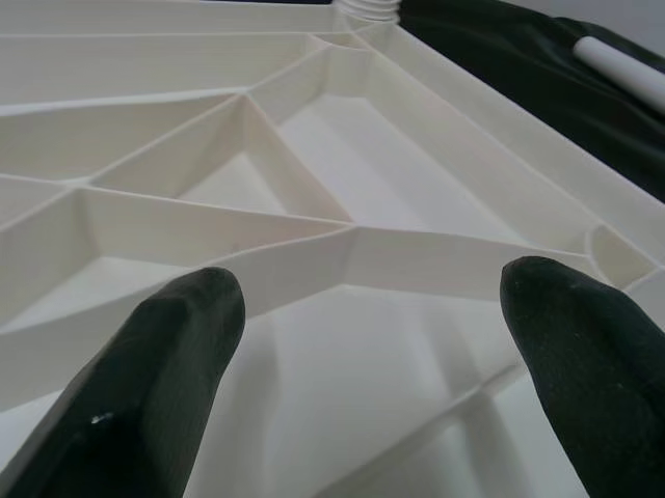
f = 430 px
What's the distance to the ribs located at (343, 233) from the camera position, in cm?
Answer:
It's roughly 14.7 cm from the lens.
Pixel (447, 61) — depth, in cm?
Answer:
Maybe 26.6 cm.
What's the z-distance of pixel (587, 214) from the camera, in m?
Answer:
Roughly 0.190 m from the viewpoint.
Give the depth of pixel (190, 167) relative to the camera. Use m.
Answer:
Around 0.184 m.
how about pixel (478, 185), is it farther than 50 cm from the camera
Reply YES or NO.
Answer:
NO
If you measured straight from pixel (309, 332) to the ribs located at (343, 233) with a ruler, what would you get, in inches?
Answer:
Roughly 1.5 in in a straight line.
